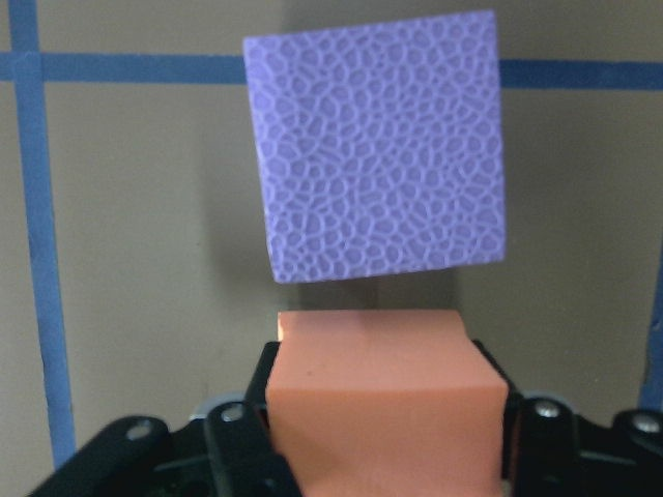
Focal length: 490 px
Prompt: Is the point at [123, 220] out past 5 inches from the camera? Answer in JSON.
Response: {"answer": true}

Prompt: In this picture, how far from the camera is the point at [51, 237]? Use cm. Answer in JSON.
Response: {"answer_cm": 18.2}

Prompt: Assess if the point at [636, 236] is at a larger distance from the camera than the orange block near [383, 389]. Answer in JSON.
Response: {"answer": true}

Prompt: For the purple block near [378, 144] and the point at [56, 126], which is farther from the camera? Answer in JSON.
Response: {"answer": "point at [56, 126]"}

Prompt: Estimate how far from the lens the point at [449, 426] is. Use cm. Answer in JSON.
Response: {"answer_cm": 11.6}

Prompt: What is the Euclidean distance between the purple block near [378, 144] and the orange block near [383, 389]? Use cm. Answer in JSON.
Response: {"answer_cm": 5.7}

